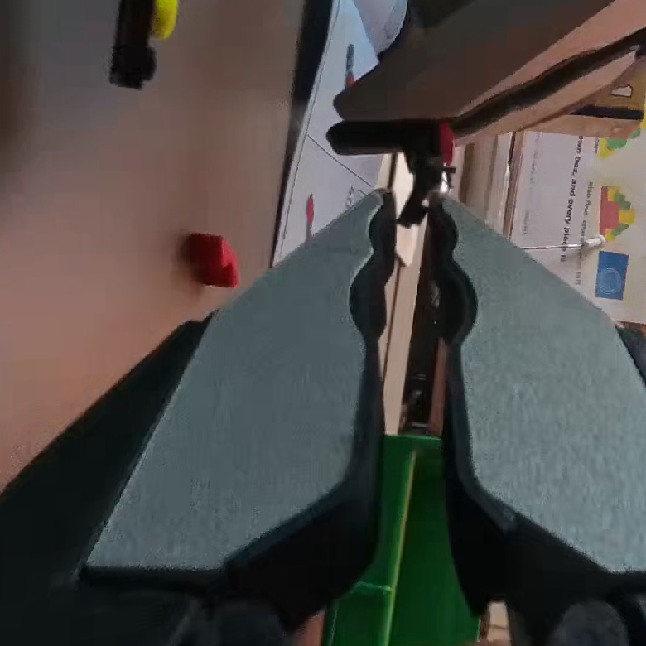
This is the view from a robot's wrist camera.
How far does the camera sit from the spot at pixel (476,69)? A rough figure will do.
0.13 m
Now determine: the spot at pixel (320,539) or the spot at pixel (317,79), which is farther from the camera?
The spot at pixel (317,79)
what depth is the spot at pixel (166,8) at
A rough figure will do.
0.10 m
